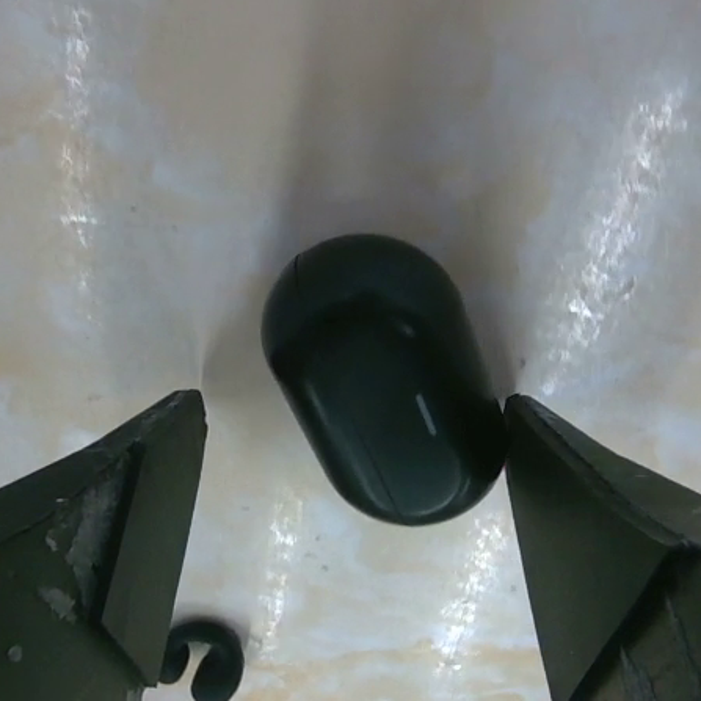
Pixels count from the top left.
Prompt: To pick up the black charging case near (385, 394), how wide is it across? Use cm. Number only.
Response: 3.7

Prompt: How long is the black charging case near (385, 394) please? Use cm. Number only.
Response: 6.2

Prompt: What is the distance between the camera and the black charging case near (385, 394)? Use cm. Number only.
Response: 12.7

